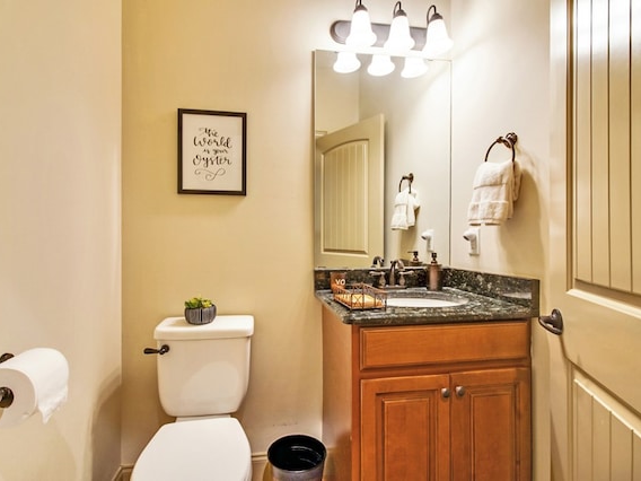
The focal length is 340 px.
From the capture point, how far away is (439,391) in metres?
1.21

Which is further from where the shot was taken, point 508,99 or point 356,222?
point 356,222

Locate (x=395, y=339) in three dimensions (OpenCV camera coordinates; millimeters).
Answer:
(259, 344, 1179)

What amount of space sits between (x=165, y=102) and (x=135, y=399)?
1395 millimetres

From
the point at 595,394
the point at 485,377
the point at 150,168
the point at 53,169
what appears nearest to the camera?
the point at 595,394

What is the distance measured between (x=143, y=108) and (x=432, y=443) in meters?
1.82

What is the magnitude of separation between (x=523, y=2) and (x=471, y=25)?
1.17 ft

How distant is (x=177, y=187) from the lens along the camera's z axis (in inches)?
61.3

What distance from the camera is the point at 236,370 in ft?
4.65

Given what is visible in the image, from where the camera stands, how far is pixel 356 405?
1163 millimetres

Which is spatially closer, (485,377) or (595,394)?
(595,394)

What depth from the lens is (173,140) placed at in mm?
1558

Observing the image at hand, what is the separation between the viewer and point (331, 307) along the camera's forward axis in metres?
1.32

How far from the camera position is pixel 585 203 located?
2.68 ft

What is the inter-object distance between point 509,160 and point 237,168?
46.4 inches

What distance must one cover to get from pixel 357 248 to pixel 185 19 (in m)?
1.37

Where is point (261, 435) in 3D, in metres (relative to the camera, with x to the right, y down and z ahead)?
(-0.29, 0.96, 1.64)

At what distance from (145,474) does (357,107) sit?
171cm

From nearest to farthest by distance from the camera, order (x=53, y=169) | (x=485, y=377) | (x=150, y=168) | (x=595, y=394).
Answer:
(x=595, y=394), (x=53, y=169), (x=485, y=377), (x=150, y=168)

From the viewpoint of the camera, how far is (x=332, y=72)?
1.68 metres

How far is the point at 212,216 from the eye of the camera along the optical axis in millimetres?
1594

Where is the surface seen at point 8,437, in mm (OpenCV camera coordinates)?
(-744, 469, 774)
